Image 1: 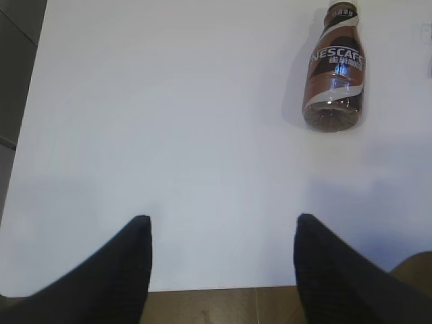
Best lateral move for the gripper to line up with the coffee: right.
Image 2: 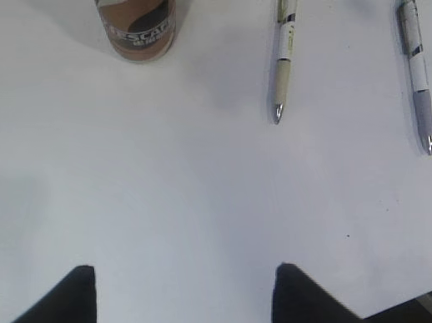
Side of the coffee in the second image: left.
